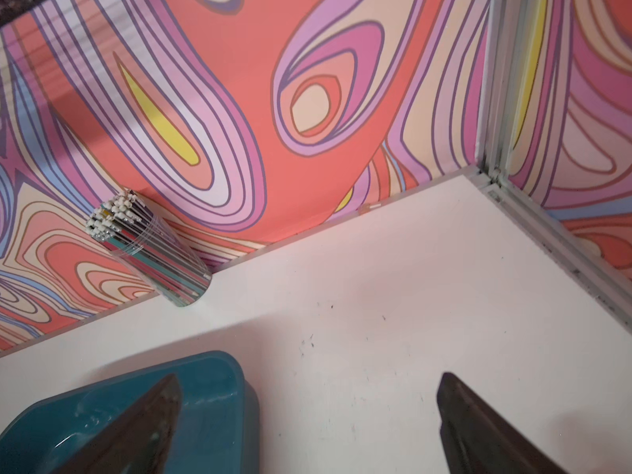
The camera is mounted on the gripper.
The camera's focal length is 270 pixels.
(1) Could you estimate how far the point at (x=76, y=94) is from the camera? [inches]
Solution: Roughly 13 inches from the viewpoint.
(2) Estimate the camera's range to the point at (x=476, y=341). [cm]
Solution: Somewhere near 29 centimeters.
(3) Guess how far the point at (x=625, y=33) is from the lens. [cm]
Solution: Its depth is about 24 centimeters.
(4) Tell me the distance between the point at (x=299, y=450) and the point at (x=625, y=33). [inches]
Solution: My estimate is 19 inches.
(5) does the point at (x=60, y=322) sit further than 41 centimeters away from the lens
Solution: Yes
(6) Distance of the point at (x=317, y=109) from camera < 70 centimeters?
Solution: Yes
